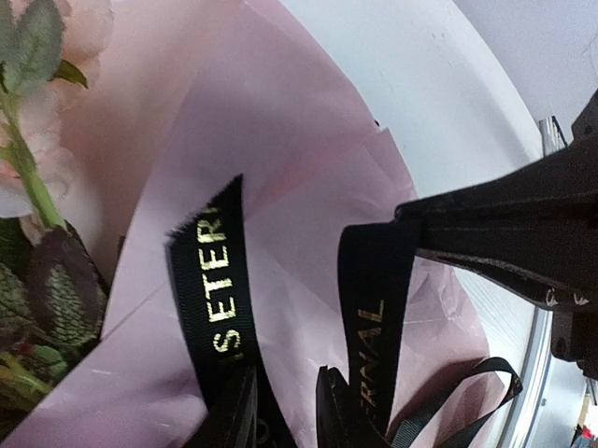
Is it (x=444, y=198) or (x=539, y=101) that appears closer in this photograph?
(x=444, y=198)

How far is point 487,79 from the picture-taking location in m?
0.328

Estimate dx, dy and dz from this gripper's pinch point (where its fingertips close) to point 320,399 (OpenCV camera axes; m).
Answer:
(0.008, 0.000, -0.013)

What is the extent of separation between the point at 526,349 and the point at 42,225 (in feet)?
1.427

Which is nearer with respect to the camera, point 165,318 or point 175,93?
point 165,318

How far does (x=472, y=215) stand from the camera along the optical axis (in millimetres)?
79

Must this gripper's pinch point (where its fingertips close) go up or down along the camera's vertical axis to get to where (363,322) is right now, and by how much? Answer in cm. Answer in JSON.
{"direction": "up", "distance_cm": 2.0}

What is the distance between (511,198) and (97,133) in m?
0.150

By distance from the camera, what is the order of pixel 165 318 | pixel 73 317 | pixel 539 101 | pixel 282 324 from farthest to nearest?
pixel 539 101 → pixel 282 324 → pixel 165 318 → pixel 73 317

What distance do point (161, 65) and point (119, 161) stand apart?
52mm

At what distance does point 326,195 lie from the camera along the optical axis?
0.120 metres

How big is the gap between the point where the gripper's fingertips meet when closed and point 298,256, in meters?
0.043

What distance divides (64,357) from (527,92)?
24.70 inches

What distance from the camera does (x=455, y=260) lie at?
8.7 centimetres

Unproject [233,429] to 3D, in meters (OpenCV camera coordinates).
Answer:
(-0.013, 0.048, 0.061)

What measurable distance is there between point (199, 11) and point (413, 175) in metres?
0.171

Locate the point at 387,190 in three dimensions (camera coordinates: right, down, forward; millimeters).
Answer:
(42, -12, 135)

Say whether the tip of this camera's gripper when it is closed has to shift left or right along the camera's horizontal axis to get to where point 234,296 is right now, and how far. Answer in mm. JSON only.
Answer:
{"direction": "left", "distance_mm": 18}

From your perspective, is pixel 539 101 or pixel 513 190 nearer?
pixel 513 190

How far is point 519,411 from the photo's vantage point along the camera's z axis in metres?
0.251

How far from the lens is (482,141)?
0.917 feet

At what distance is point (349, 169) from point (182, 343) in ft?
0.295

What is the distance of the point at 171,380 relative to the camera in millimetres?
80

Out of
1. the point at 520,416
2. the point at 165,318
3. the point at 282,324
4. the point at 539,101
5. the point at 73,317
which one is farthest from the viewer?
the point at 539,101

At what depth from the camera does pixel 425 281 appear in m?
0.139

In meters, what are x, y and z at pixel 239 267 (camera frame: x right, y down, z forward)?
(-0.017, 0.016, 0.101)

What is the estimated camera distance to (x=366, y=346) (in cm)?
9.3
